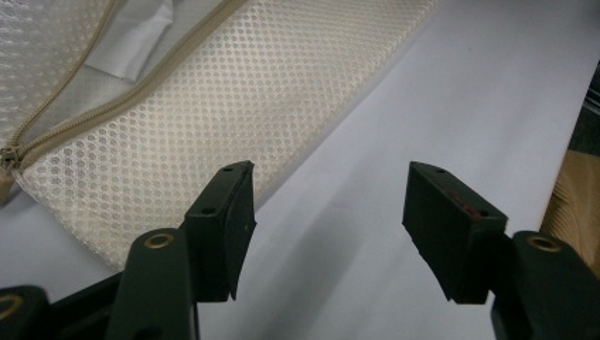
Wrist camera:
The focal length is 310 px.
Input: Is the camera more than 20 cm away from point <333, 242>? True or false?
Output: false
